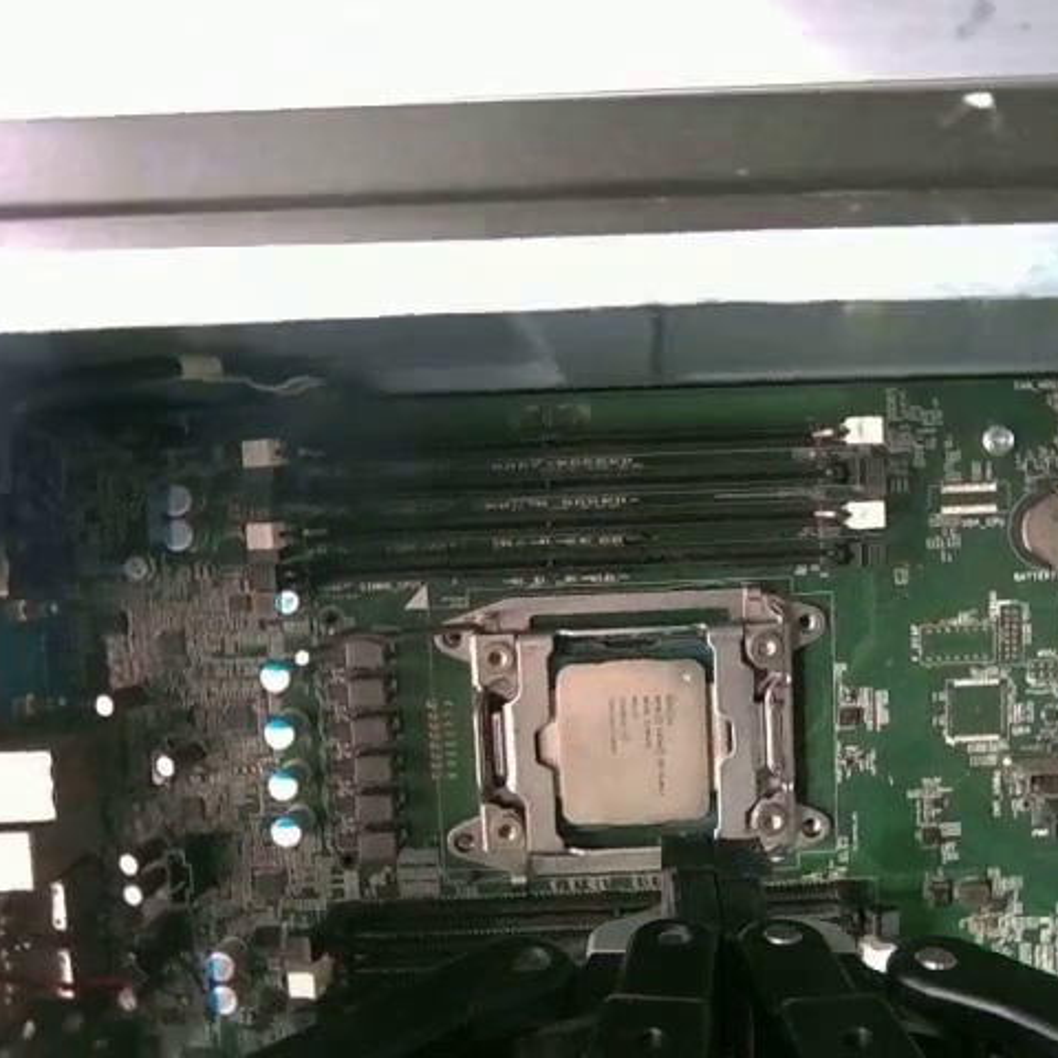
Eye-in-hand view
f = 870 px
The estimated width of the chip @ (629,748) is 4.3 cm.
